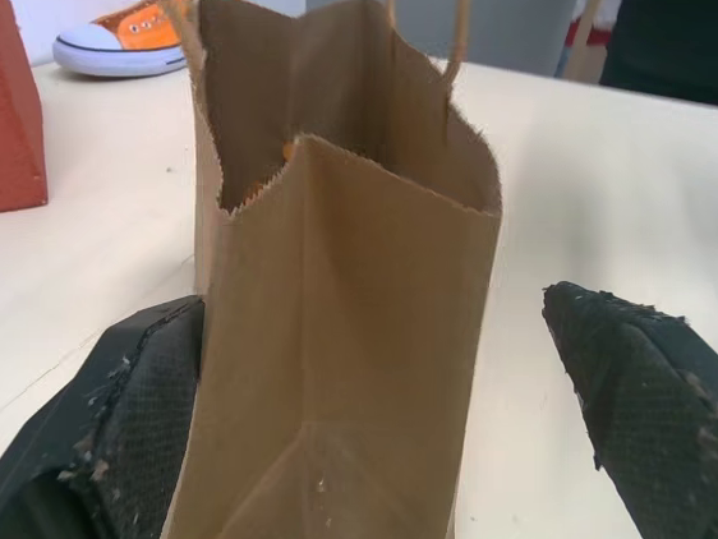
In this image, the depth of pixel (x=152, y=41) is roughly 53.7 centimetres.
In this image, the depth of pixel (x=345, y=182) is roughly 11.2 centimetres.
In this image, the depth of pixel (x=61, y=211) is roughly 33.8 centimetres.
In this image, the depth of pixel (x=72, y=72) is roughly 54.5 centimetres.
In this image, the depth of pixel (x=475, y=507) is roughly 20.0 centimetres.
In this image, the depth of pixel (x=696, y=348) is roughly 7.1 centimetres.
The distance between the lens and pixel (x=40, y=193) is 33.5 centimetres.
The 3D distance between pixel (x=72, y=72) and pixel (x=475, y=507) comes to 59.2 centimetres.
